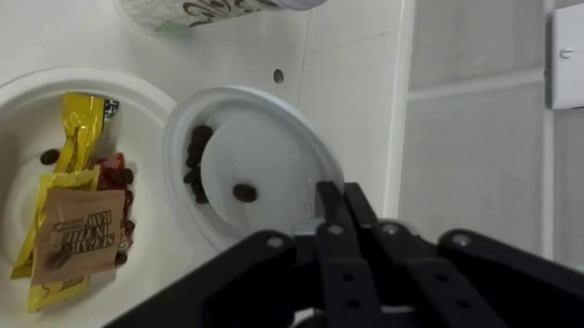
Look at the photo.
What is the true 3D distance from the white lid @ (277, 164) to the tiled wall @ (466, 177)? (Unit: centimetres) 18.4
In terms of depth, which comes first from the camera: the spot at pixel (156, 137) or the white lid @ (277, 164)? white lid @ (277, 164)
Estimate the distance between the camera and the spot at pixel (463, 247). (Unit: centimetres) 12.0
